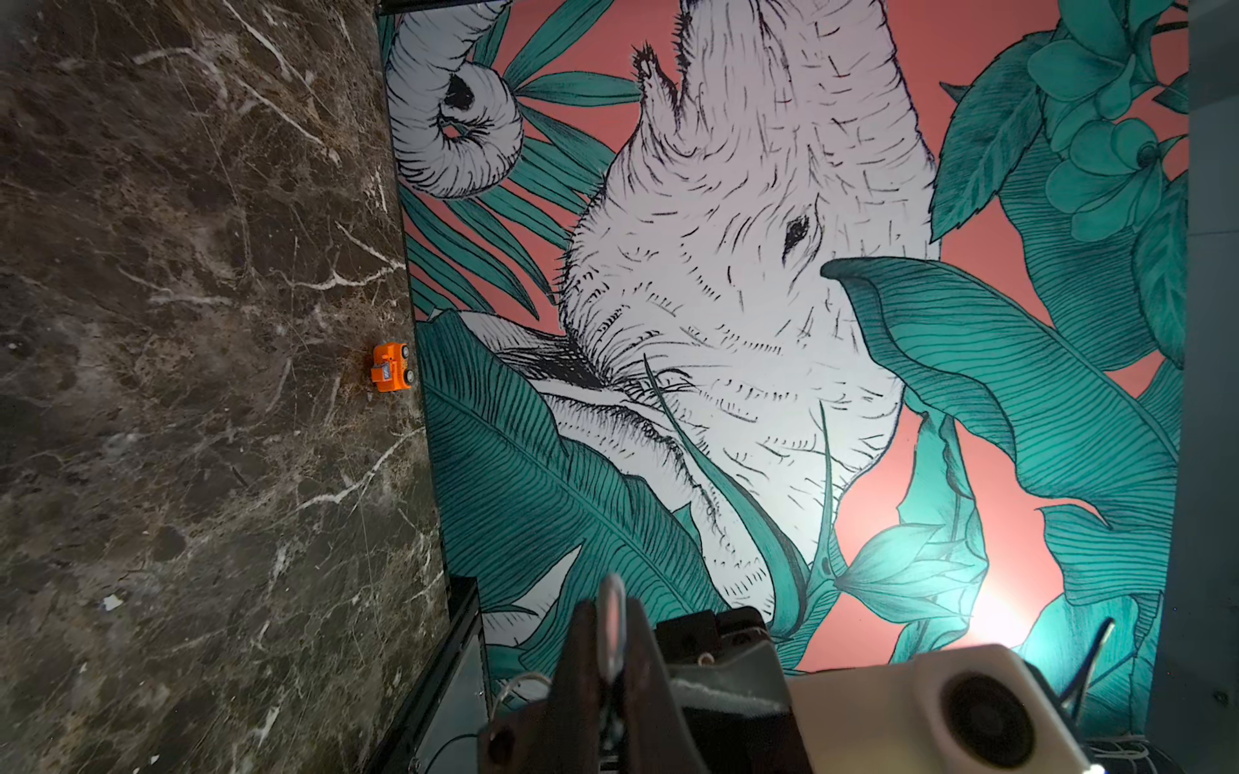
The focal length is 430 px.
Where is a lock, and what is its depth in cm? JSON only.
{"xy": [610, 598], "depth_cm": 8.3}
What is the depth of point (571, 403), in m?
0.593
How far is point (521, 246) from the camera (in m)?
0.574
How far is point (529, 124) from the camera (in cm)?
55.9
